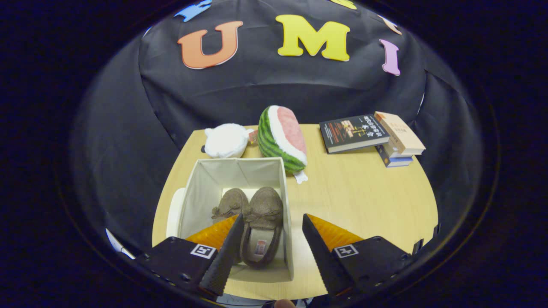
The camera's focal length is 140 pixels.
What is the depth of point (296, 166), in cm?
38.0
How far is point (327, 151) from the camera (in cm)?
50.5
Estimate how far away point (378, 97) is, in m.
0.586
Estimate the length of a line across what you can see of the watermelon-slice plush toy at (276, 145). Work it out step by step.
True size ≈ 13.5 cm
Endpoints: (260, 150), (304, 139)
Apparent size = √((304 − 260)² + (150 − 139)²) = 45 px
